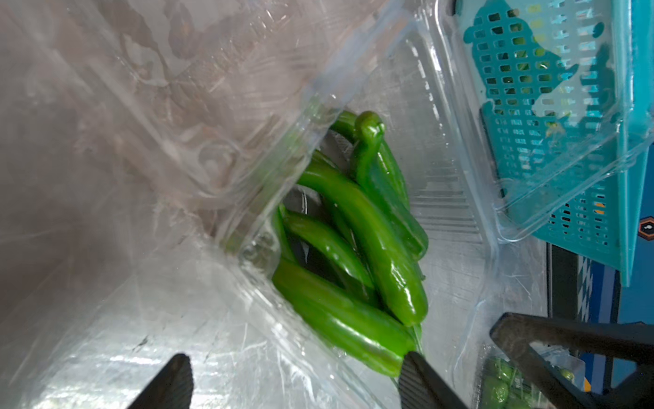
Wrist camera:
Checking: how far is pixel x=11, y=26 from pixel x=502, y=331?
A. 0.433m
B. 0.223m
B.
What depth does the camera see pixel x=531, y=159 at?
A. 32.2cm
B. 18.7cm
A.
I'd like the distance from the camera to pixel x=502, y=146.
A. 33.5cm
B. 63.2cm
A.
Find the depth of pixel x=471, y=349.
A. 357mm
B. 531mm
A.
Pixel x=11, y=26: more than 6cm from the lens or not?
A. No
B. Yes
B.
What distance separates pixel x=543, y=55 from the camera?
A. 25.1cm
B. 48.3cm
A.
